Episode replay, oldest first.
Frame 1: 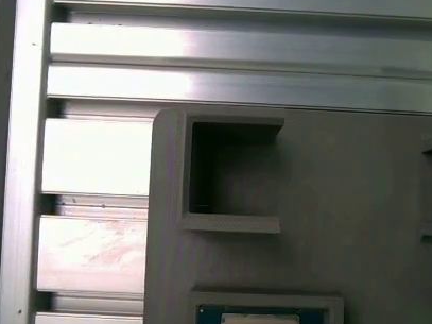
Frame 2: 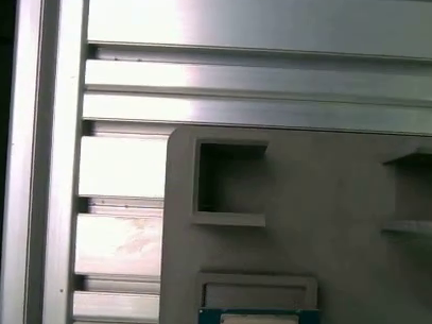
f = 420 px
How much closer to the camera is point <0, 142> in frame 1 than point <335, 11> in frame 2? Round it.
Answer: 5 centimetres
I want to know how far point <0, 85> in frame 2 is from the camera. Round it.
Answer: ~109 centimetres
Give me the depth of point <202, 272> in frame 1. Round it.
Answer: ~16 centimetres
